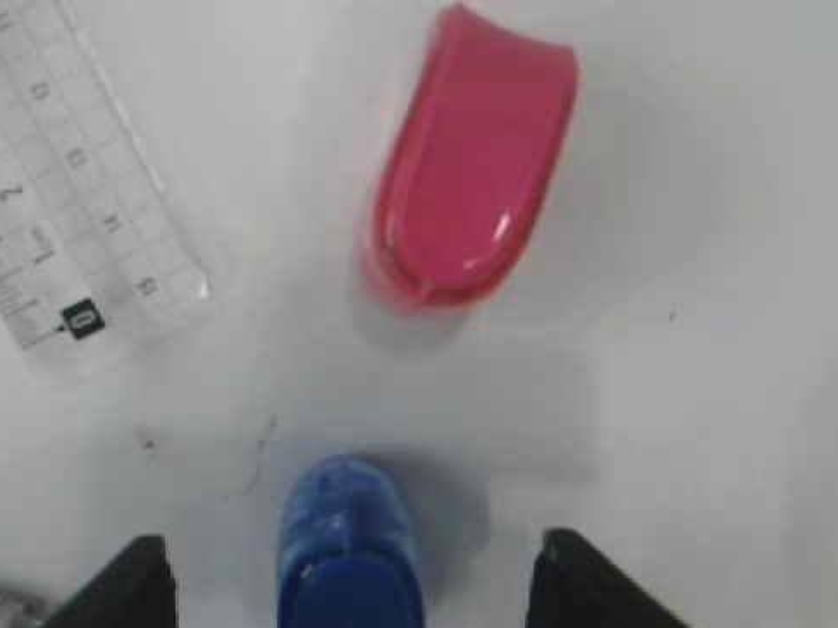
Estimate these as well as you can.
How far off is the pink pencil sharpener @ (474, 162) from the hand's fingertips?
The pink pencil sharpener @ (474, 162) is located 5.8 cm from the end effector's fingertips.
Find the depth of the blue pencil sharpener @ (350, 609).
The scene depth at the blue pencil sharpener @ (350, 609) is 10.7 cm.
